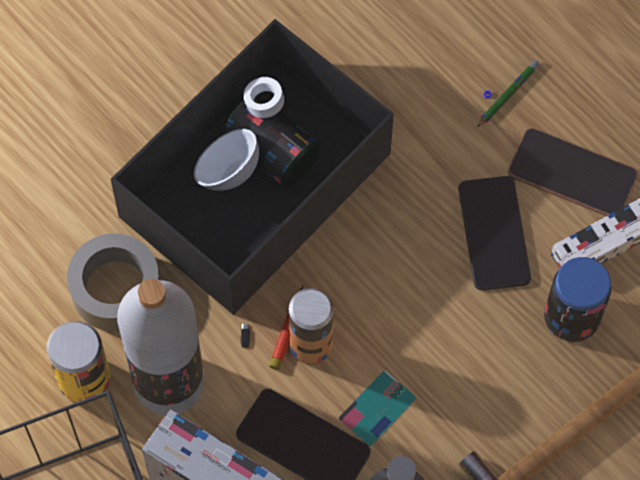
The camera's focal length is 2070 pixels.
[request] Depth estimate for the card @ 377,408, please.
A: 1.3 meters
B: 0.7 meters
C: 2.6 meters
D: 0.4 meters
[reply] C
[request] If I'm looking through this camera, how far away is the phone @ 572,172?
A: 2.7 meters
B: 1.7 meters
[reply] A
[request] Need depth of the jar @ 577,299 from the camera.
A: 1.2 meters
B: 2.5 meters
[reply] B
[request] distance from camera to the point at 411,414?
A: 2.6 meters
B: 7.5 meters
C: 4.4 meters
[reply] A
[request] Work out how far the pen @ 509,92 is from the camera's viewpoint.
A: 1.3 meters
B: 0.6 meters
C: 2.7 meters
[reply] C
